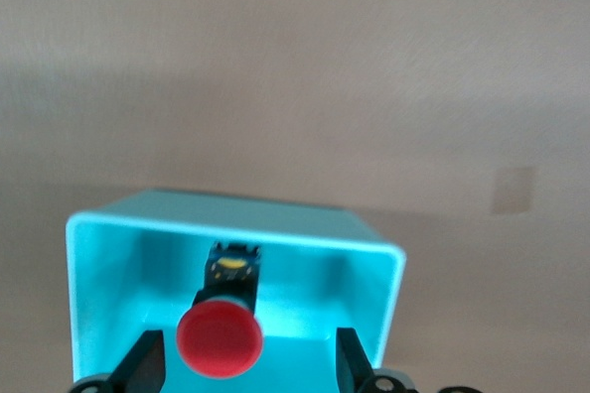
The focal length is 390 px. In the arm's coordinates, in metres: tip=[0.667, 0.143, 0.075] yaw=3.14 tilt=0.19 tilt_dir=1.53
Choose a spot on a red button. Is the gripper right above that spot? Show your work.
Red button: pixel (220, 338)
Going straight down, the gripper lands at: (251, 342)
Offset right in the image ≈ -0.013 m
Offset up in the image ≈ 0.002 m
Image right, in the arm's axes = (cos(yaw), sin(yaw)) = (cos(3.14), sin(3.14)) = (-1.000, 0.002)
Image up, in the arm's axes = (-sin(yaw), cos(yaw)) = (-0.002, -1.000)
Move = offset right * image right + offset up * image up = -0.013 * (-1.000, 0.002) + 0.002 * (-0.002, -1.000) = (0.013, -0.002) m
Goal = tip + move = (0.667, 0.143) + (0.013, -0.002) = (0.680, 0.141) m
Length of the move = sqrt(0.013^2 + (-0.002)^2) = 0.013 m
Lined up (within 0.02 m)? 0.013 < 0.02, so yes
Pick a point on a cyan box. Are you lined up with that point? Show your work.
Cyan box: pixel (138, 249)
Going straight down, the gripper lands at: (251, 342)
Offset right in the image ≈ -0.073 m
Offset up in the image ≈ 0.013 m
Image right, in the arm's axes = (cos(yaw), sin(yaw)) = (cos(3.14), sin(3.14)) = (-1.000, 0.002)
Image up, in the arm's axes = (-sin(yaw), cos(yaw)) = (-0.002, -1.000)
Move = offset right * image right + offset up * image up = -0.073 * (-1.000, 0.002) + 0.013 * (-0.002, -1.000) = (0.073, -0.013) m
Goal = tip + move = (0.667, 0.143) + (0.073, -0.013) = (0.740, 0.130) m
Length of the move = sqrt(0.073^2 + (-0.013)^2) = 0.074 m
Lined up (within 0.02 m)? 0.074 >= 0.02, so no
